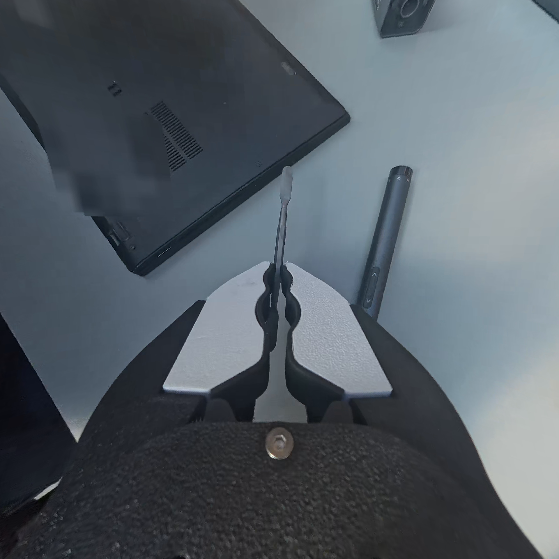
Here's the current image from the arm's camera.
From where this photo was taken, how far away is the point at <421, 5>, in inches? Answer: 7.6
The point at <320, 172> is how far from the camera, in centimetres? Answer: 19.5
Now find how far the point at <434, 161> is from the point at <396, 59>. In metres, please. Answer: 0.103
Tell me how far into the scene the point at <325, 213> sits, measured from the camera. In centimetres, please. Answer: 18.9
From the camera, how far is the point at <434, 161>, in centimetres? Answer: 19.3
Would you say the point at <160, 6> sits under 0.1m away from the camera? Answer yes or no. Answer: no
